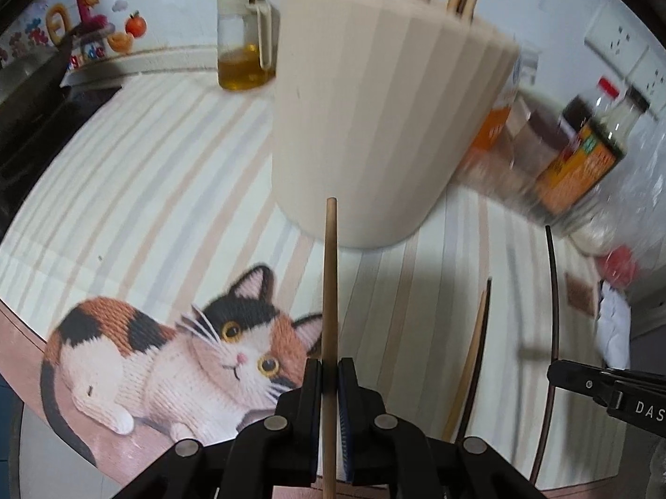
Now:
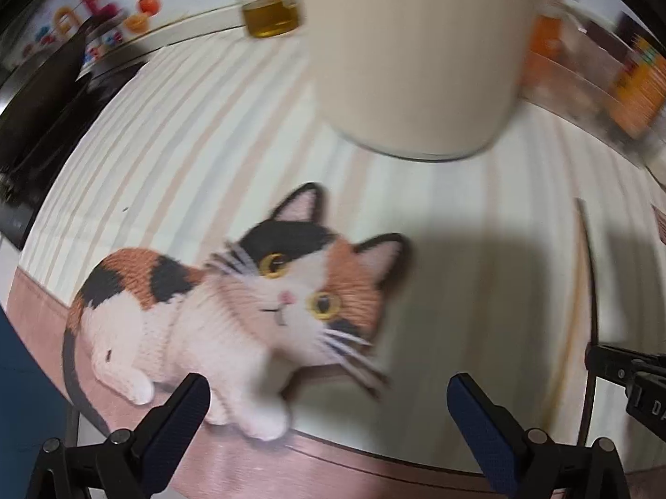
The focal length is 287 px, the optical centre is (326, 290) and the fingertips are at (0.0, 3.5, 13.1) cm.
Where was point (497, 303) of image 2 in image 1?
[399, 364]
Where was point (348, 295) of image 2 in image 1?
[286, 359]
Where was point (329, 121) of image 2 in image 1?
[281, 205]
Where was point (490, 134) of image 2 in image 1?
[414, 227]
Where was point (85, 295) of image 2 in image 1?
[63, 333]
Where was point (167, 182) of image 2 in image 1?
[138, 239]
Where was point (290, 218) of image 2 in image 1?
[244, 295]
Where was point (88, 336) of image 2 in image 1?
[68, 370]
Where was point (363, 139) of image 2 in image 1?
[306, 228]
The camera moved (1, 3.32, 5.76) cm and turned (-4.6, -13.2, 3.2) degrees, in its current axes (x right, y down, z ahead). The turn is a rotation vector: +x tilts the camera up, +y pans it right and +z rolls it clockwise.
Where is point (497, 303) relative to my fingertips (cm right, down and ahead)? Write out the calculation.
Match in image 1: (399, 364)
Lens distortion: too large to triangulate
Depth ≈ 15.0 cm
Right of the camera ≈ 10.3 cm
Down from the camera ≈ 0.8 cm
From the fingertips = (right, down, depth) - fingertips = (10.3, 0.8, 15.0) - (0.0, 3.5, 13.1) = (10.3, -2.7, 1.9) cm
Between the fingers? no
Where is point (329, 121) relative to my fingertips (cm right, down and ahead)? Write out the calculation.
Match in image 1: (281, 205)
Lens distortion: too large to triangulate
Depth ≈ 19.2 cm
Right of the camera ≈ 0.2 cm
Down from the camera ≈ -12.9 cm
From the fingertips = (right, down, depth) - fingertips = (0.2, -12.9, 19.2) - (0.0, 3.5, 13.1) = (0.2, -16.4, 6.1) cm
Between the fingers? no
